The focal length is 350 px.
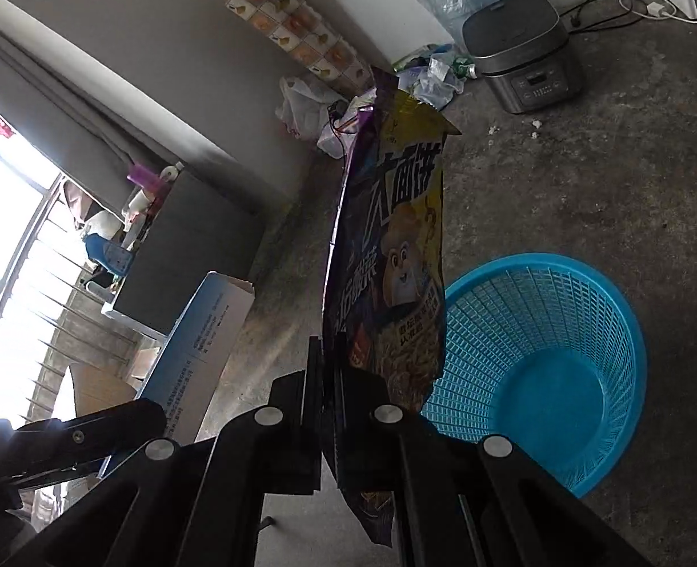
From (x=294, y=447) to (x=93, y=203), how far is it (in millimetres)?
1746

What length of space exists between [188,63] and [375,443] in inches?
52.40

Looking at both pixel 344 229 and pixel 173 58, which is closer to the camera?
pixel 344 229

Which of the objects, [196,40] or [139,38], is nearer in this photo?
[139,38]

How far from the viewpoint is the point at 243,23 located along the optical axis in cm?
108.2

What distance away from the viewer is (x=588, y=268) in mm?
261

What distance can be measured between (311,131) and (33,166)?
7.188 ft

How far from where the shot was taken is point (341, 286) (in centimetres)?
10.5

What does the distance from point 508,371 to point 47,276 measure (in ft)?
8.228

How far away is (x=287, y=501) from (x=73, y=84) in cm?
159.5

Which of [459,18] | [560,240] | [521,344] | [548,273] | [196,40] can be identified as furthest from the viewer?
[196,40]

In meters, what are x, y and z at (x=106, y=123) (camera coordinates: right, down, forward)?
(-0.969, -0.635, 1.061)

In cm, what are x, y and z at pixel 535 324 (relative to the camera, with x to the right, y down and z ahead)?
(22.5, 5.1, 37.9)

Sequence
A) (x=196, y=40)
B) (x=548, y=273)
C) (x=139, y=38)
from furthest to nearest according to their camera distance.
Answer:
(x=196, y=40) > (x=139, y=38) > (x=548, y=273)

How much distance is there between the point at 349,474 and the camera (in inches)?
2.75

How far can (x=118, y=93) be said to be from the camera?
3.011ft

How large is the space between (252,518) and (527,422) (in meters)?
0.439

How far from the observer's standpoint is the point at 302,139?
1210mm

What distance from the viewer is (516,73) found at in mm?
547

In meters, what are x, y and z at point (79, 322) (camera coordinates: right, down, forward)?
(-1.790, 0.298, 1.841)

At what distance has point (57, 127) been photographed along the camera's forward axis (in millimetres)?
936

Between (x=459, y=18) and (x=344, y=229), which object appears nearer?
(x=344, y=229)

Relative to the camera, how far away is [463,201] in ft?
2.285
